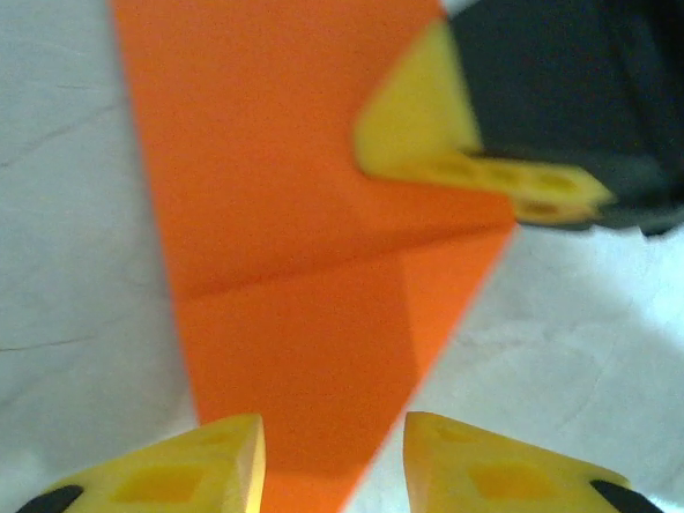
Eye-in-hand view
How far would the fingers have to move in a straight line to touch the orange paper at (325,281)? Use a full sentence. From the end effector fingertips to the orange paper at (325,281) it is 0.042 m.
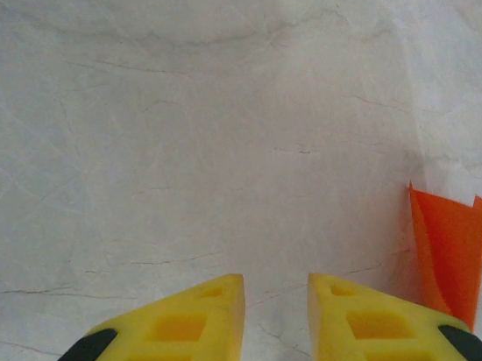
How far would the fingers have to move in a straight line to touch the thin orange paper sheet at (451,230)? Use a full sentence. From the end effector fingertips to the thin orange paper sheet at (451,230) it is 0.189 m.
